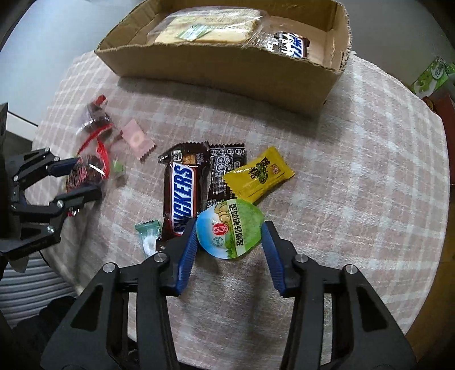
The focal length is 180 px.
If you're looking at the pink wafer packet at 133,135 in the image and want to look at the yellow packet at 252,180 next, which way do you shift your gaze, left or right? Answer: right
For someone facing the camera, would it be right to tell them the pink wafer packet at 133,135 is on their left compared to the black-patterned packet at 226,157? Answer: no
